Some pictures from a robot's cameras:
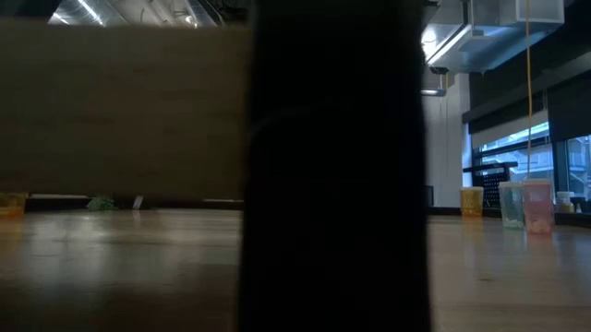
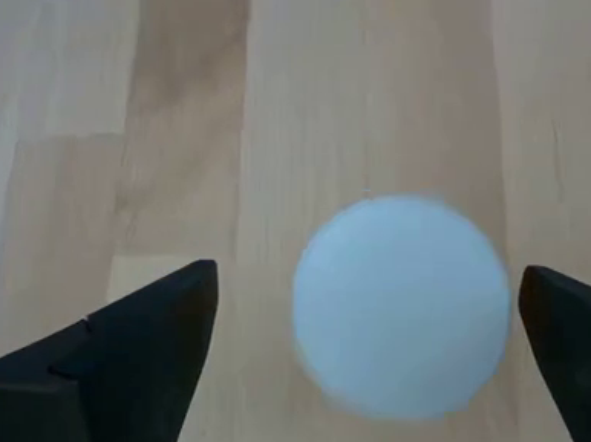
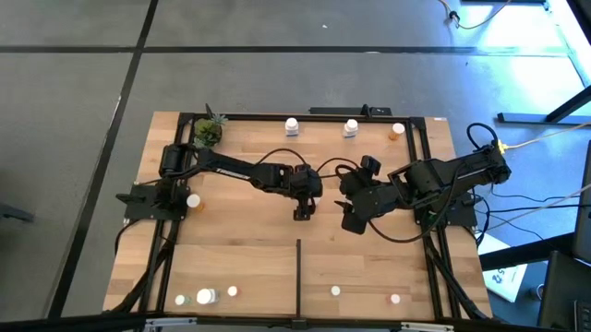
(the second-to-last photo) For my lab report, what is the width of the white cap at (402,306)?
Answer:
4.4 cm
